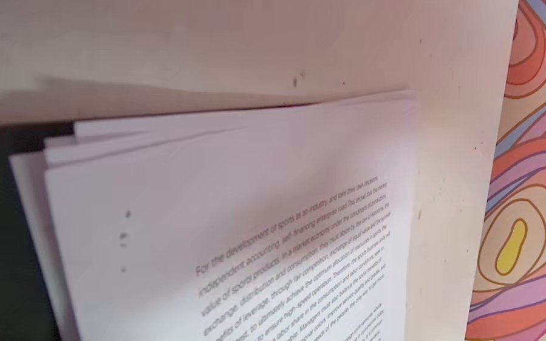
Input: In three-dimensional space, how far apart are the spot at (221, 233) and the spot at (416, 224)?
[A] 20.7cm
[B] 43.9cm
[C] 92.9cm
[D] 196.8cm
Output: [A]
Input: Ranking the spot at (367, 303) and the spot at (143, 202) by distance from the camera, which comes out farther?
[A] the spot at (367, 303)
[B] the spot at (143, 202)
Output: [A]
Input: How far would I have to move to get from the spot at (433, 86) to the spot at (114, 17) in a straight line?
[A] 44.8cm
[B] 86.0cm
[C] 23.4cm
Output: [C]
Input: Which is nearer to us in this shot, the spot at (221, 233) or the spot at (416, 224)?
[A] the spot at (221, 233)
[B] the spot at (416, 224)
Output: [A]
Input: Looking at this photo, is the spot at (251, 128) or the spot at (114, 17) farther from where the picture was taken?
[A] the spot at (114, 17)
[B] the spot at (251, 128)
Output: [B]
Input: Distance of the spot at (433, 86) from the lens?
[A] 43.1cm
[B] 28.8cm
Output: [B]
